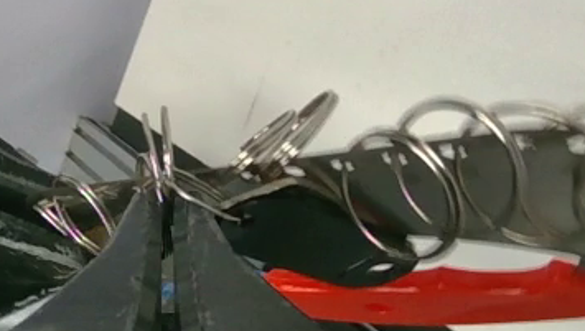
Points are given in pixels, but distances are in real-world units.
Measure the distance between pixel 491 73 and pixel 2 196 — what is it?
332 millimetres

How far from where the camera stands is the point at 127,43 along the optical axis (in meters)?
0.766

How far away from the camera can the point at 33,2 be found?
0.685 meters

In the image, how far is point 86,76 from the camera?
29.69 inches

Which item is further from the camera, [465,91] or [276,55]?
[276,55]

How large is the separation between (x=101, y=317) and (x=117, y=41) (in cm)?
71.5

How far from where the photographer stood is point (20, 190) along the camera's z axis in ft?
0.610

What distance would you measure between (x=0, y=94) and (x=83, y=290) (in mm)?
683

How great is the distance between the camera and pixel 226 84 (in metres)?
0.613

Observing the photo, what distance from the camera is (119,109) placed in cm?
73.6

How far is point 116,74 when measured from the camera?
0.775 m

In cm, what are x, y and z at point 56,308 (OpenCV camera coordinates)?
(-2.9, 1.7, 8.4)

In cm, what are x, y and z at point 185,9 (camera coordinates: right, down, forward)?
(-10.5, -15.2, 67.5)

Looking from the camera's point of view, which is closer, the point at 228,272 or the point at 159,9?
the point at 228,272

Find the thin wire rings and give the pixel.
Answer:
(531, 163)

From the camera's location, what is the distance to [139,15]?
0.761 meters

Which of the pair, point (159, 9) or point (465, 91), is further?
point (159, 9)

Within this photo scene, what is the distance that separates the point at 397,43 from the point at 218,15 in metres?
0.204
